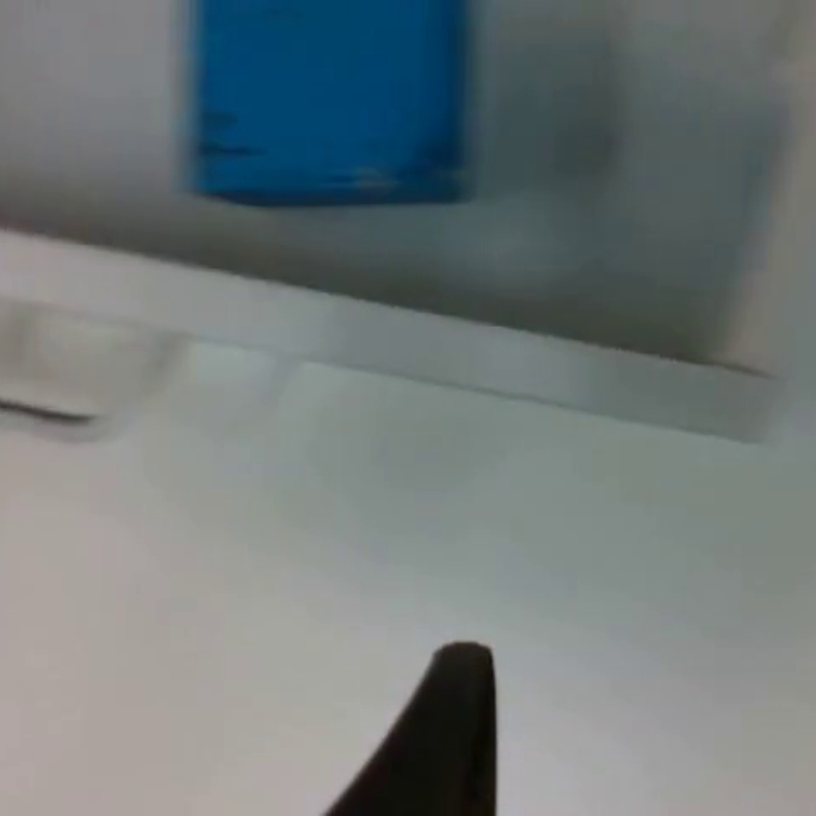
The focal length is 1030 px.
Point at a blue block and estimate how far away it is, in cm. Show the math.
Position in the image: (328, 101)
Edge pixels: (192, 103), (464, 103)
Span in pixels = 464 - 192 = 272 px
True span: about 4.9 cm
Depth = focal length * true span / span in pixels = 1030 * 4.9 / 272 = 18.6 cm
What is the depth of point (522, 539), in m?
0.254
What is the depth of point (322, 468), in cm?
25.3
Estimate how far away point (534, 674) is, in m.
0.253
